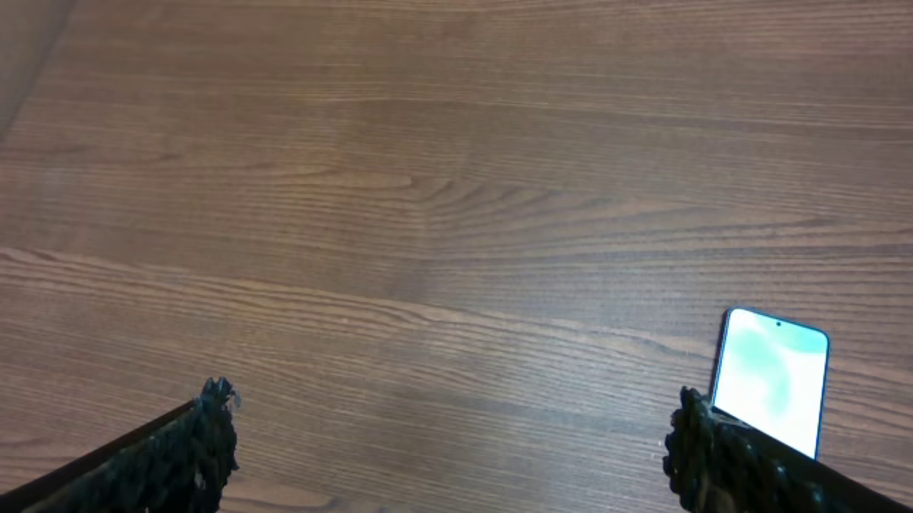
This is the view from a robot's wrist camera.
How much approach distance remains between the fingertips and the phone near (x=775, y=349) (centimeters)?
22.1
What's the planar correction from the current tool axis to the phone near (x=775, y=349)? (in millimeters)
249 to the right, then 151 down
